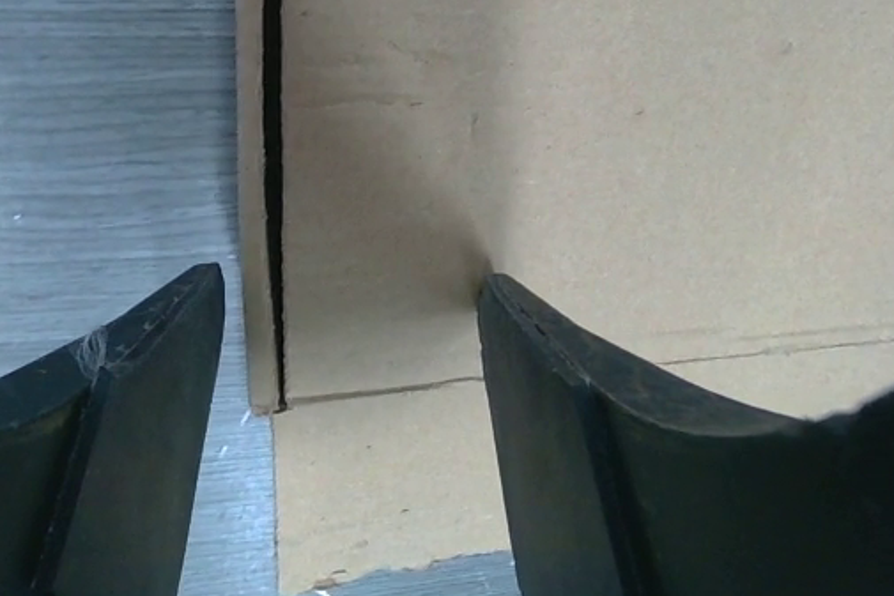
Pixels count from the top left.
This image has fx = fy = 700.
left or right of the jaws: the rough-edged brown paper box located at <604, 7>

Right.

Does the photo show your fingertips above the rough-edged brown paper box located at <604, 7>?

No.

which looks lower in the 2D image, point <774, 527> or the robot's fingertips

Point <774, 527>.

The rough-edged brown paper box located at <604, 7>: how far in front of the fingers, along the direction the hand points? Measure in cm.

Approximately 6.0 centimetres.

